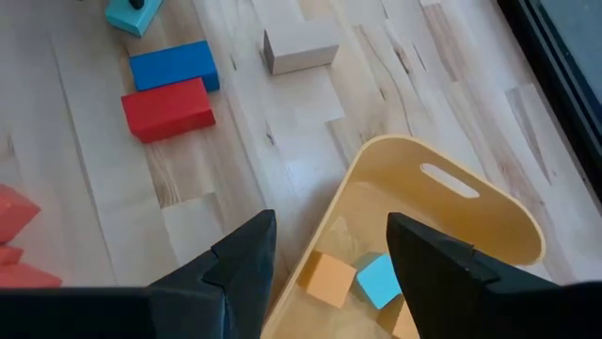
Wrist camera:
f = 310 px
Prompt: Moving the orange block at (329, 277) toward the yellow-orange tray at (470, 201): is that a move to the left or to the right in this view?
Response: right

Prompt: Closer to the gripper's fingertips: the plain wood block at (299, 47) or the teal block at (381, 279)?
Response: teal block

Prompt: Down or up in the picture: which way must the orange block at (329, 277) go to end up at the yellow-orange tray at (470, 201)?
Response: up

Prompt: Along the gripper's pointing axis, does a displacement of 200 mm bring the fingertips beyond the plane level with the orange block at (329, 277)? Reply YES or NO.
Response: YES

